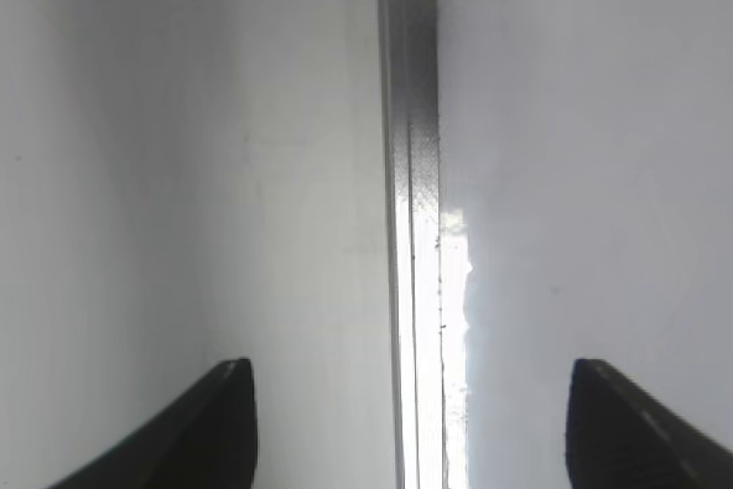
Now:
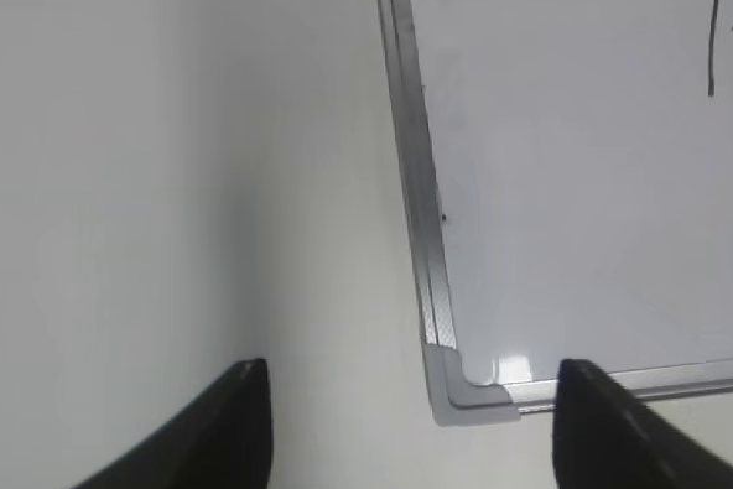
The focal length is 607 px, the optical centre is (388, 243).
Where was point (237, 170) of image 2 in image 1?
[150, 387]
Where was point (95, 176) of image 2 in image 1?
out of view
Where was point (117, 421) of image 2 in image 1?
out of view
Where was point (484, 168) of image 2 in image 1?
[510, 417]
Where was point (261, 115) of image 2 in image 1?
[189, 315]
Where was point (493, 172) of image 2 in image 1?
[521, 423]
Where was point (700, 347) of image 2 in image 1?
out of view
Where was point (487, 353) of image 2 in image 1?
out of view
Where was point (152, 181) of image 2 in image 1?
[19, 395]
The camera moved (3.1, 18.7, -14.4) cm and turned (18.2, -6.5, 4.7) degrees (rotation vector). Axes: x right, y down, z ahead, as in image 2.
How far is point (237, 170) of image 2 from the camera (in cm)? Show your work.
Same point in image 1: (150, 387)
Lens distortion: small
Without the rotation = (150, 387) rotated by (-18.2, 6.5, -4.7) degrees = (221, 624)
Shift in y = 624 - 170 = 454 px
Pixels from centre = 624 - 243 = 381 px
Depth = (focal length · move down - pixels from centre · move ahead) / shift = (607 · 18.7 - 381 · (-14.4)) / 454 = (11350.9 - (-5486.4)) / 454 = 16837.3 / 454 = 37.1 cm
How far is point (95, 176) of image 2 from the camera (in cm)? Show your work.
Same point in image 1: out of view, so can't triangulate
Depth ≈ 37.5 cm
